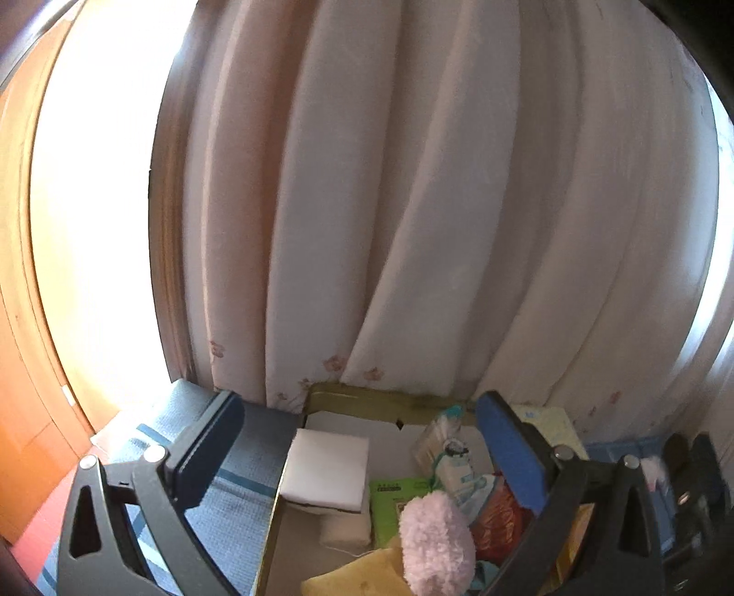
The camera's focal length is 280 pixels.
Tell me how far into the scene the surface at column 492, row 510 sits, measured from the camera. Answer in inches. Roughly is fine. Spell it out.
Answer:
Six inches.
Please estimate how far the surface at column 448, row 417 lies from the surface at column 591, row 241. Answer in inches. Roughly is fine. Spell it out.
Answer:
Eight inches.
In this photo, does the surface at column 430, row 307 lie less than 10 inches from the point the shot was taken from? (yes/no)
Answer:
Yes.
